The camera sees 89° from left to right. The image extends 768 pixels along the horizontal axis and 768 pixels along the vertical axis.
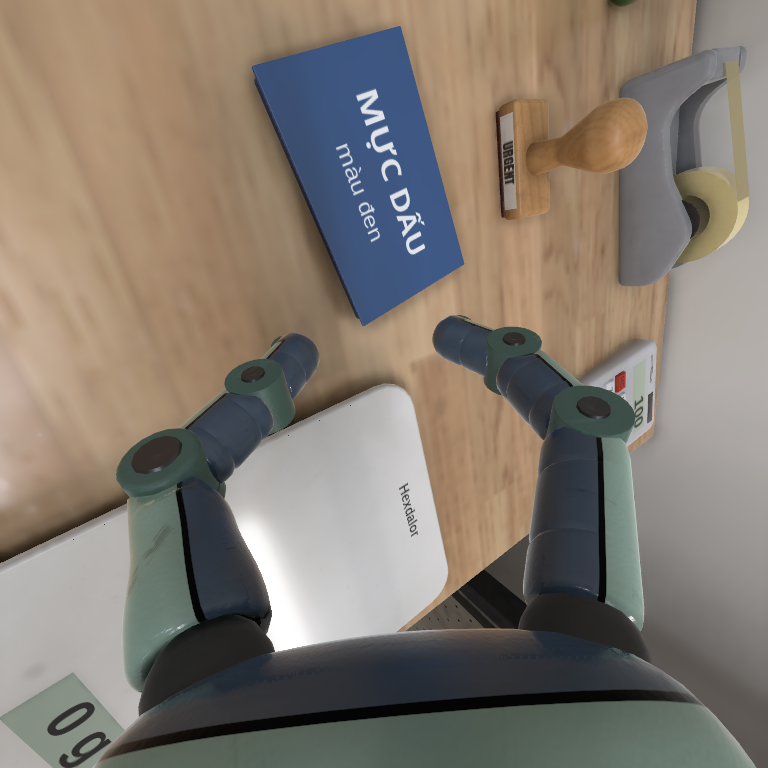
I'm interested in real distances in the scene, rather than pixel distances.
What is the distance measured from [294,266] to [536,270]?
18.1 centimetres

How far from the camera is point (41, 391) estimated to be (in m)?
0.143

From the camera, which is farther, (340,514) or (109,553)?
(340,514)

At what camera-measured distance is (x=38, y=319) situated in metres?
0.138

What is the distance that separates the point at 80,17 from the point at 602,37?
303mm

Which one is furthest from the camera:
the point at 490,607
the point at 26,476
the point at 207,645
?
the point at 490,607

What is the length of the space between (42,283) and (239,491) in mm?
108

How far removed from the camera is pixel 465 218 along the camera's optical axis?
0.762 feet

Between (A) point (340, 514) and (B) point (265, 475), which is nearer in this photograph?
(B) point (265, 475)

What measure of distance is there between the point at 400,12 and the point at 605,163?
4.80 inches

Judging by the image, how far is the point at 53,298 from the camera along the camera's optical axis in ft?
0.457

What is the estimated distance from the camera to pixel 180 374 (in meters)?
0.167

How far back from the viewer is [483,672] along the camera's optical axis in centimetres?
2.9

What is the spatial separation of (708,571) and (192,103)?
65.1cm

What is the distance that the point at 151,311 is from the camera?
156mm

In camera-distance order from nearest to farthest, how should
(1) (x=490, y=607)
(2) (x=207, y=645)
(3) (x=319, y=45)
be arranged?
(2) (x=207, y=645) → (3) (x=319, y=45) → (1) (x=490, y=607)

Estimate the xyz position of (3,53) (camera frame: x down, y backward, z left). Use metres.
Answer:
(-0.103, -0.120, 0.118)

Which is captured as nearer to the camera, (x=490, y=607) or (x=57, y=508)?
(x=57, y=508)

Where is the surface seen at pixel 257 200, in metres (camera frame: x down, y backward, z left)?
(-0.080, -0.168, 0.055)

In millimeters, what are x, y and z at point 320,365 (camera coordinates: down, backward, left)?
(-10, -202, 33)

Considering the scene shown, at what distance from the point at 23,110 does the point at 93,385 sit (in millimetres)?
93

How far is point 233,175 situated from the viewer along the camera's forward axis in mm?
161

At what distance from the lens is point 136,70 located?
0.137 meters
